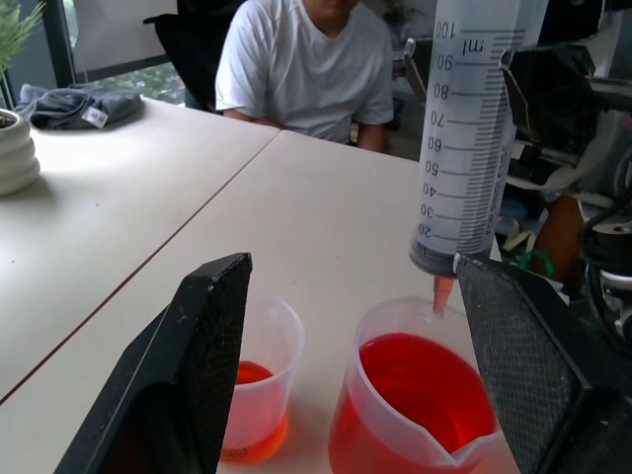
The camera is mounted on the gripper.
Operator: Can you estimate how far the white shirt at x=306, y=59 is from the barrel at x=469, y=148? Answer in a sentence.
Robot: It comes to 893 millimeters.
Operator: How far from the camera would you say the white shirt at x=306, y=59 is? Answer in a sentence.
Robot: It's roughly 962 millimeters from the lens.
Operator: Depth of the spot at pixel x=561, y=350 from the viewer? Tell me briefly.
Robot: Approximately 61 millimeters.
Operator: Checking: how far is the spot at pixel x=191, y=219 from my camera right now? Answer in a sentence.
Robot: I'd estimate 467 millimeters.
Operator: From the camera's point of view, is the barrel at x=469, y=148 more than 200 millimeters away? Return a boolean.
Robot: False
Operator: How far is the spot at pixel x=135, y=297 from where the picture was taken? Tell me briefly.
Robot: About 351 millimeters from the camera.
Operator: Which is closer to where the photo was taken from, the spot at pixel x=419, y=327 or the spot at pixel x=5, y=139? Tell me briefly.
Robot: Going with the spot at pixel x=419, y=327.
